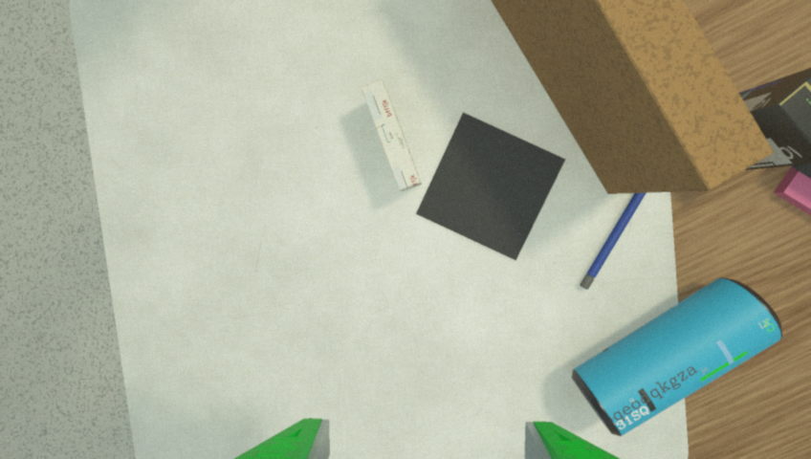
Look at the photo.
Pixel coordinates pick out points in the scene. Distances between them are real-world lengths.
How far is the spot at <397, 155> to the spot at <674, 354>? 23 centimeters
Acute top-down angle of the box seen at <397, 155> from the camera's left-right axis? 69°
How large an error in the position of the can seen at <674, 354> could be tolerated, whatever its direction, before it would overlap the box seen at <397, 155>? 18 centimeters
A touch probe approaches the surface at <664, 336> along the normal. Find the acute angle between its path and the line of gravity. 58°
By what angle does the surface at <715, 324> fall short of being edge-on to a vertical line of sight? 56°
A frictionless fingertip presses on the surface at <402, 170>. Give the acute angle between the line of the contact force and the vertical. 0°
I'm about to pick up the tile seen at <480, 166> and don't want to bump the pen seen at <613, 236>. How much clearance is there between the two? 5 centimeters
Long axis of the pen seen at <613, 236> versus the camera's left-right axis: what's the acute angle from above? 61°
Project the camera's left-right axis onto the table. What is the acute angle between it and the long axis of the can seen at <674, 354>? 35°
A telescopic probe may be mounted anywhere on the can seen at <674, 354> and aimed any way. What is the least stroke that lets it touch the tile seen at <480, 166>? 9 centimeters
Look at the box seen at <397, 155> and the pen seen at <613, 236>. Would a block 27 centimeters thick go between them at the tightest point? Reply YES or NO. NO
